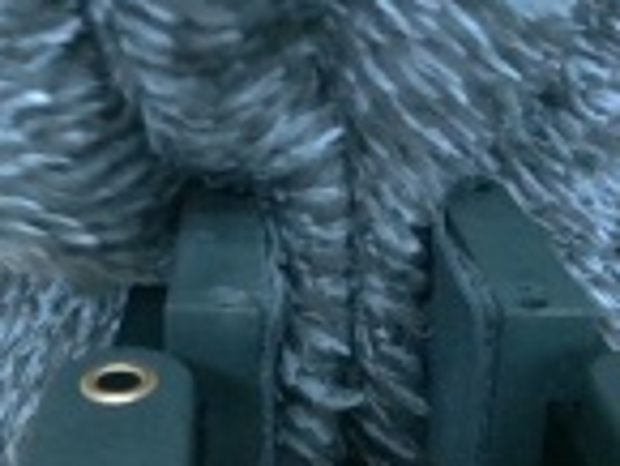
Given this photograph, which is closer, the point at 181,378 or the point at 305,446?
the point at 181,378

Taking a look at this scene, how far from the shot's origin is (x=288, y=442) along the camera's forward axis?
0.090 m

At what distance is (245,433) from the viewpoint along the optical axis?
2.98 inches

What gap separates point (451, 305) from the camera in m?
0.082

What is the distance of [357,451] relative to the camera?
0.092m

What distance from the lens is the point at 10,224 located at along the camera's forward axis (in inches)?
3.39

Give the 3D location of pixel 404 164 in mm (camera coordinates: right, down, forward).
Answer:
(9, -6, 86)

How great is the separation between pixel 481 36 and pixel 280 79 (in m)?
0.018

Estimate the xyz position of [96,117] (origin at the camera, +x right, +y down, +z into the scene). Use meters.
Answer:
(-0.019, -0.010, 0.083)

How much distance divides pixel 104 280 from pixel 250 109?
23mm

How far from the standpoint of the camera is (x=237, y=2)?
77 millimetres

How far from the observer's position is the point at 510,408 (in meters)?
0.076

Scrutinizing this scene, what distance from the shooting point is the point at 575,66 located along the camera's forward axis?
94mm

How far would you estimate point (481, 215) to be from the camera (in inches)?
3.42

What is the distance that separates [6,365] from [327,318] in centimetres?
3.3

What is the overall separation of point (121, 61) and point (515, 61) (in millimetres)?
35

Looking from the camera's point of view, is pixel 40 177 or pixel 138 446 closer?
pixel 138 446

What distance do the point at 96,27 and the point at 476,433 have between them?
47 mm

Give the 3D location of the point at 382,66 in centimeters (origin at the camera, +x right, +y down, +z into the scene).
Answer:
(0.6, -1.5, 8.2)

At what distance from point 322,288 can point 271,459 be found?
16 millimetres

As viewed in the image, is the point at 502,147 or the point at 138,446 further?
the point at 502,147
